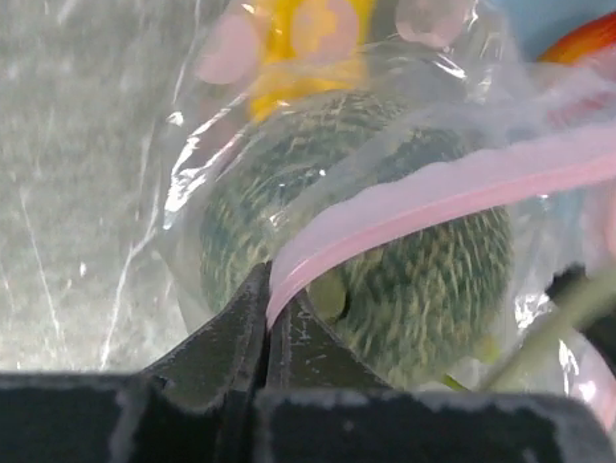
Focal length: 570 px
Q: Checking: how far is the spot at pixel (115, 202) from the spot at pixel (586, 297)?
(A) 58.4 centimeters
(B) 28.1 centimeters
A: (B) 28.1 centimeters
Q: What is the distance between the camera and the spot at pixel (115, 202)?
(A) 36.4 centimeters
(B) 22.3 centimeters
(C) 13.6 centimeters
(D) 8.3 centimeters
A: (A) 36.4 centimeters
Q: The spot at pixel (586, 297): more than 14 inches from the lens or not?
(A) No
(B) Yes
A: (A) No
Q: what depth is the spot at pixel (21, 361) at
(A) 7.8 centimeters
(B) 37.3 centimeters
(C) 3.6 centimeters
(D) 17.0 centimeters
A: (B) 37.3 centimeters
